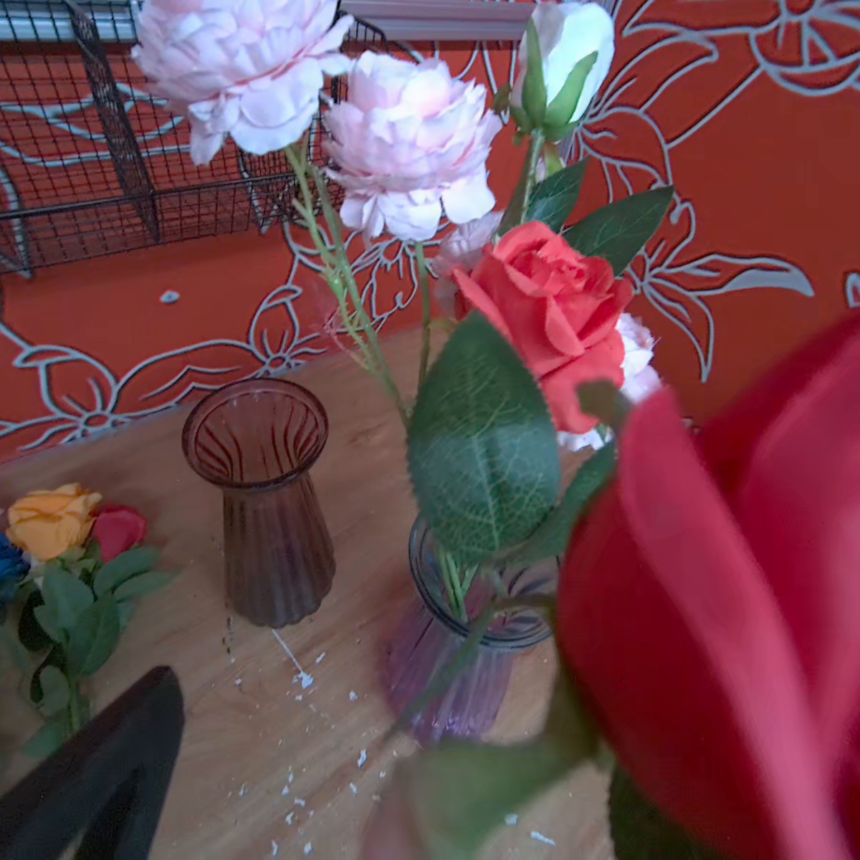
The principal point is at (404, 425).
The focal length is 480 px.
Where in 3D space is the brown vase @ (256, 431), relative to the camera? Use the camera axes x right, y down, z forward and give the answer in centimeters. -12.7, 1.3, 37.7
Please report the offset of the red rose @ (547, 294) from the fingertips as a signed x, y, z triple in centimeters along the camera axes x right, y down, z forward. 4.7, -9.1, 8.0
